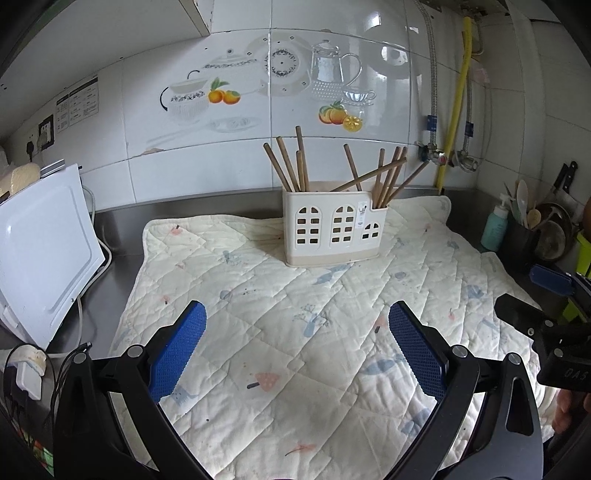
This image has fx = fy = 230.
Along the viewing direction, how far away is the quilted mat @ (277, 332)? approx. 283 mm
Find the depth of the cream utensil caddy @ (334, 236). approx. 398 mm
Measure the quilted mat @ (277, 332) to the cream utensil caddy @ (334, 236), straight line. approx. 195 mm
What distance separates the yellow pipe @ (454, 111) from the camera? approx. 403 mm
